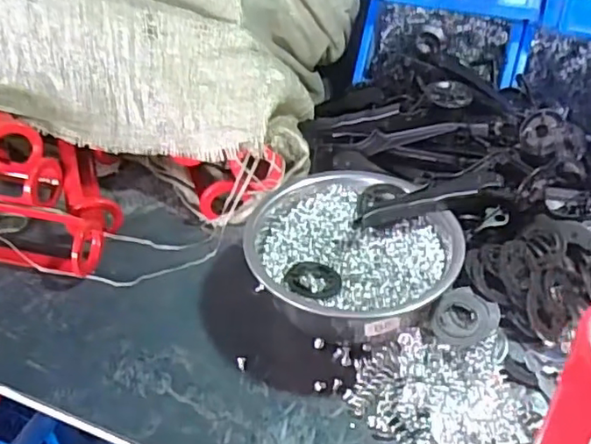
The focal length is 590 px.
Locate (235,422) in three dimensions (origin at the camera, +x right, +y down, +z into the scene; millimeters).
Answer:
(-47, 155, 458)

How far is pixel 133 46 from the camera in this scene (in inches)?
23.62

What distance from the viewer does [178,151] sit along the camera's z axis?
0.617 m

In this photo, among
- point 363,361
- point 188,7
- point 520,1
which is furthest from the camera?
point 520,1

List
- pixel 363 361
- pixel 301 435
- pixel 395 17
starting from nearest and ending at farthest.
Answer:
pixel 301 435
pixel 363 361
pixel 395 17

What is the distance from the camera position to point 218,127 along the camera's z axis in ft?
1.922

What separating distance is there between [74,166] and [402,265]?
345mm

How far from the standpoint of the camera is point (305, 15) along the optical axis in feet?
2.436

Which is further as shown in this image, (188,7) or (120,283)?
(188,7)

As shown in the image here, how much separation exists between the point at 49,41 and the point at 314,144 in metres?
0.292

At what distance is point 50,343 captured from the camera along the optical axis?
0.501 meters

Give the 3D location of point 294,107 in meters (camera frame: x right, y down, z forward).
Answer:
(-0.001, -0.120, 0.622)

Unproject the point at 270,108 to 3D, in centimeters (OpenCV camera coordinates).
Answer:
(-2.4, -11.1, 57.6)

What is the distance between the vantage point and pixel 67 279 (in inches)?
21.94

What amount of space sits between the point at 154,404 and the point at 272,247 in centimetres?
16.8

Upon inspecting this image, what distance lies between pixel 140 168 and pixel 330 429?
38.0cm

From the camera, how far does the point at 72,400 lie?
46.4 centimetres

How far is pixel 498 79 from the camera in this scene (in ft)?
2.445

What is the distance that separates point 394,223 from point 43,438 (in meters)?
0.435

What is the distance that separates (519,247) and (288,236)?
0.207m

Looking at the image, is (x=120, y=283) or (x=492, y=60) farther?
(x=492, y=60)

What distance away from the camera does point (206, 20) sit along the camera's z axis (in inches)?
23.81

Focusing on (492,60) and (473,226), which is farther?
(492,60)
